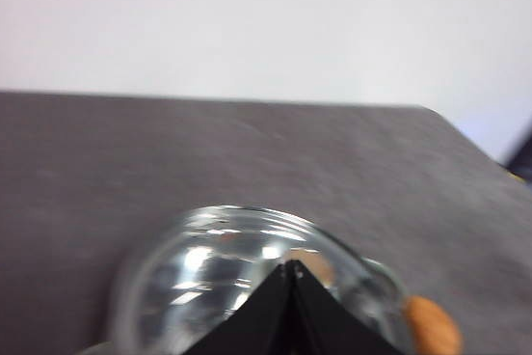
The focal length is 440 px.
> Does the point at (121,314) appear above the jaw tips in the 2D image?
no
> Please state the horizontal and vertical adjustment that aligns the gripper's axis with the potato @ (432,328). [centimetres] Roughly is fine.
16 to the right and 25 down
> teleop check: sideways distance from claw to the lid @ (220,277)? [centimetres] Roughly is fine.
6 to the left
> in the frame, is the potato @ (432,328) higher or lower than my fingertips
lower
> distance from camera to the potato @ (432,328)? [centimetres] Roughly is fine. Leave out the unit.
49
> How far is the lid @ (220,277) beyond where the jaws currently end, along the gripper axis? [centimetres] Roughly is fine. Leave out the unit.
23
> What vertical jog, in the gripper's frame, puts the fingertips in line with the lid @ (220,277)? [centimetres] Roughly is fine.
14 down
